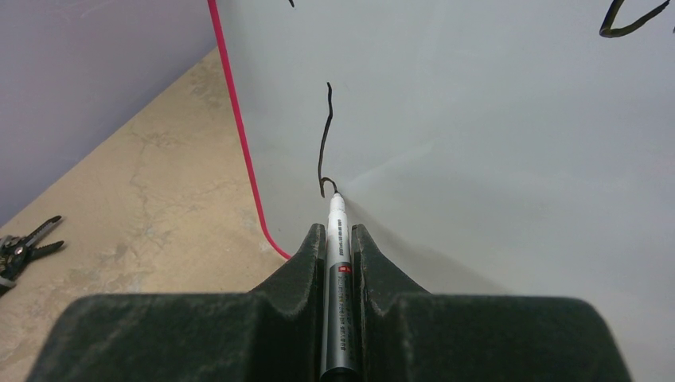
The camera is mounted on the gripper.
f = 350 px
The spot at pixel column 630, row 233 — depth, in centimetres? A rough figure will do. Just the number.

12

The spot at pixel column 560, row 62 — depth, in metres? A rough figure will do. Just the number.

0.11

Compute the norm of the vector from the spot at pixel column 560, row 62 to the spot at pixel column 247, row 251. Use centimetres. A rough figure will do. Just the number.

28

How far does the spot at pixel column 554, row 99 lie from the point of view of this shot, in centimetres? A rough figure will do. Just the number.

11

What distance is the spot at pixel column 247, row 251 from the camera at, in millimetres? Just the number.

320

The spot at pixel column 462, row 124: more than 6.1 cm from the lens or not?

yes

